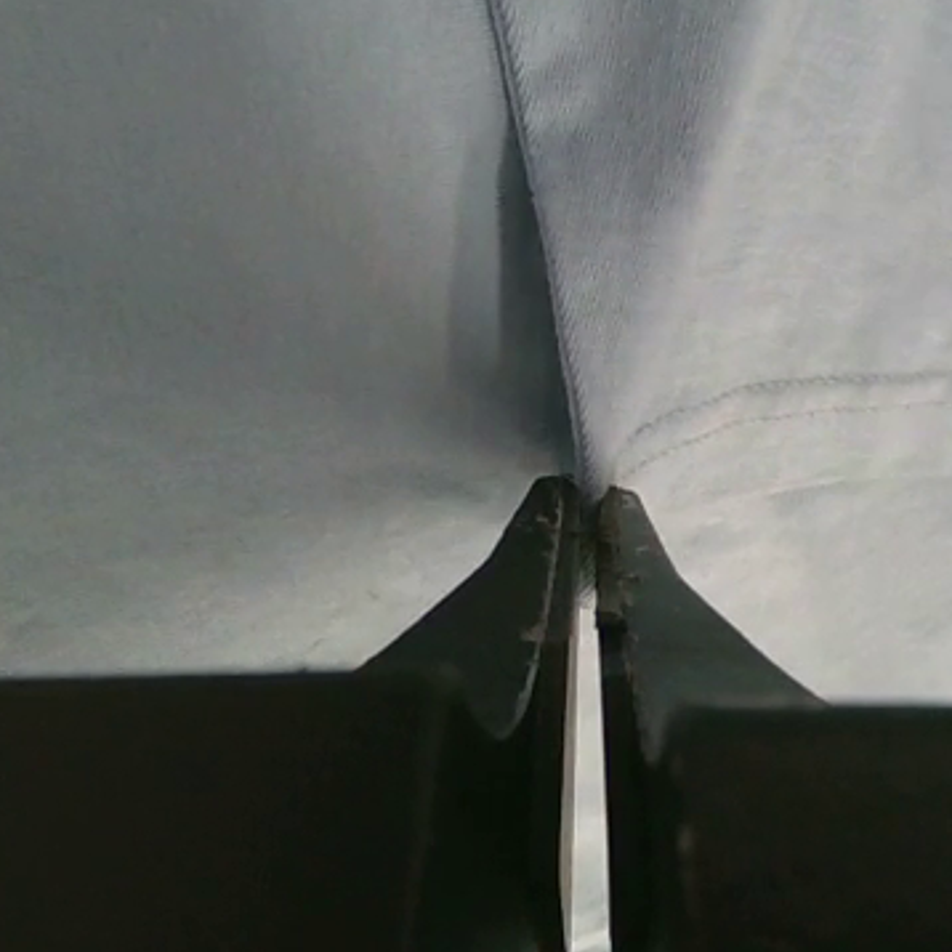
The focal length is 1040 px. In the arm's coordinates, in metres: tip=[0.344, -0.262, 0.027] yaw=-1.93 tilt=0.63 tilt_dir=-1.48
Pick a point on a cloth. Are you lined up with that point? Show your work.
Cloth: at (862, 147)
Where the gripper would land if lowered vertically: (544, 461)
Error right in the image: about 0.056 m
Error up in the image: about 0.039 m
Image right, in the arm's axes = (cos(yaw), sin(yaw)) = (cos(-1.93), sin(-1.93)) = (-0.352, -0.936)
Image up, in the arm's axes = (-sin(yaw), cos(yaw)) = (0.936, -0.352)
Move = error right * image right + error up * image up = 0.056 * (-0.352, -0.936) + 0.039 * (0.936, -0.352) = (0.017, -0.066) m
Target = tip + move = (0.344, -0.262) + (0.017, -0.066) = (0.361, -0.328) m
Length of the move = sqrt(0.017^2 + (-0.066)^2) = 0.068 m
Lined up (within 0.02 m)? 0.068 >= 0.02, so no
